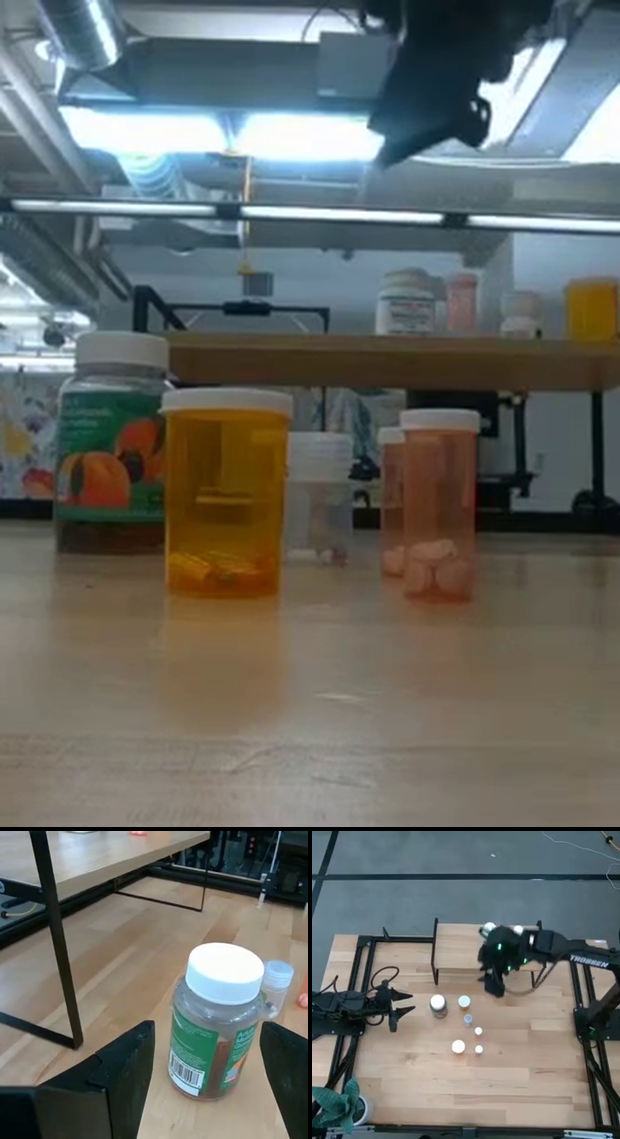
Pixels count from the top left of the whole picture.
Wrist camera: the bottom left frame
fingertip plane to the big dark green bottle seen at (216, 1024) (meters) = 0.062
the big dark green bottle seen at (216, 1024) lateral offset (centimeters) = right 1.1
